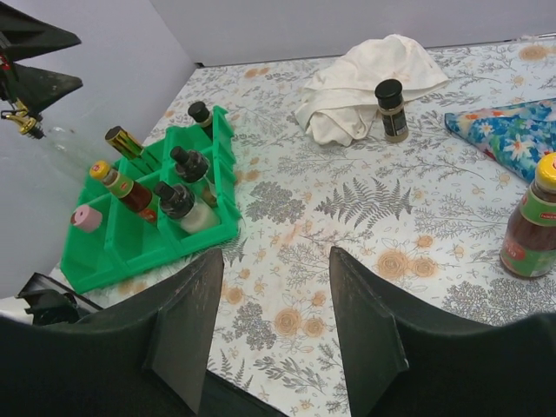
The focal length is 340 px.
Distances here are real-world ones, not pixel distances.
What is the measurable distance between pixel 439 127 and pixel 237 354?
48.8 cm

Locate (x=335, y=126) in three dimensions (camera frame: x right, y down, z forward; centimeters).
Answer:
(10.4, -15.5, 61.5)

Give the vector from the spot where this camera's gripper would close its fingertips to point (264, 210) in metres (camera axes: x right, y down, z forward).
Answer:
(-0.024, -0.022, 0.478)

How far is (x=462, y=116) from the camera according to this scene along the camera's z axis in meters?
0.538

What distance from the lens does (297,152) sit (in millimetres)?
673

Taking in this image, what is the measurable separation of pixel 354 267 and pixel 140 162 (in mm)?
680

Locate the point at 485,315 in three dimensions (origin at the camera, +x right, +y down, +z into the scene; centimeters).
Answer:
(24.7, 12.3, 40.3)

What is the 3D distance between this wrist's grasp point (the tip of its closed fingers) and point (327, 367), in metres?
0.352

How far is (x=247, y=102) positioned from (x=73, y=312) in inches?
22.79

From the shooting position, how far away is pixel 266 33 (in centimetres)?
85.6

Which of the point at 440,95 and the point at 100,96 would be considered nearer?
the point at 440,95

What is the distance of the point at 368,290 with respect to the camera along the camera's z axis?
0.310 feet

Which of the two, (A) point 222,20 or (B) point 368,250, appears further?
(A) point 222,20

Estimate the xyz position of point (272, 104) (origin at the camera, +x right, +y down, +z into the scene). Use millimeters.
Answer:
(-14, -249, 789)

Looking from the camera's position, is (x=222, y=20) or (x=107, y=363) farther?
(x=222, y=20)

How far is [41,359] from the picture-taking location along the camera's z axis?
0.040m

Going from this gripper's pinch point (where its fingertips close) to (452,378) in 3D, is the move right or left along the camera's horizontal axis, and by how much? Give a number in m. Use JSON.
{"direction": "right", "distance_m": 0.028}

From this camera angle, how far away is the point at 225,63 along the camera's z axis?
1010 mm

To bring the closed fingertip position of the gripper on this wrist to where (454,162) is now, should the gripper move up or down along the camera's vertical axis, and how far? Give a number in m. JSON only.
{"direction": "up", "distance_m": 0.097}

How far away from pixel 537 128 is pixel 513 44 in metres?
0.228

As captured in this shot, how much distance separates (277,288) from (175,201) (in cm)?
21.7

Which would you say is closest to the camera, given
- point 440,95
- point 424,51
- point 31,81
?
point 31,81

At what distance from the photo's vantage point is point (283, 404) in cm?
44.0

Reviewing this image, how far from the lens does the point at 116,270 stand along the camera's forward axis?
0.639m

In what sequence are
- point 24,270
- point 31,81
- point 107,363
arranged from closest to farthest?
point 107,363, point 31,81, point 24,270

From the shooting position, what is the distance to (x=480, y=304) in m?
0.411

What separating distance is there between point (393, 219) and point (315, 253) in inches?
5.07
